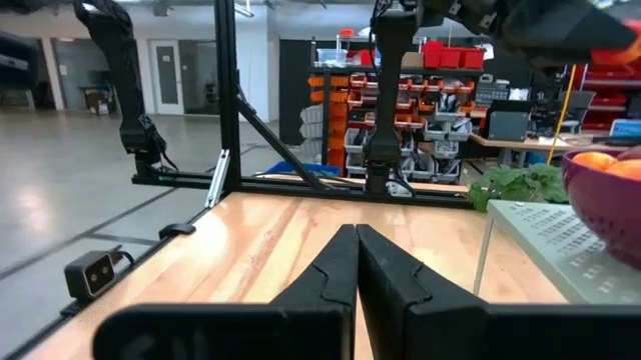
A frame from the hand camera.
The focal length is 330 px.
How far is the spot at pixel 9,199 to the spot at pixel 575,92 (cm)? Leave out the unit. 557.4
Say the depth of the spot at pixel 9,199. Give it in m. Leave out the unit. 2.720
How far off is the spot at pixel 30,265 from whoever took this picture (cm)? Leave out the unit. 181.8
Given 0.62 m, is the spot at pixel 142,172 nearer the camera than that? No.
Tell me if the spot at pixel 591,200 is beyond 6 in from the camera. Yes.
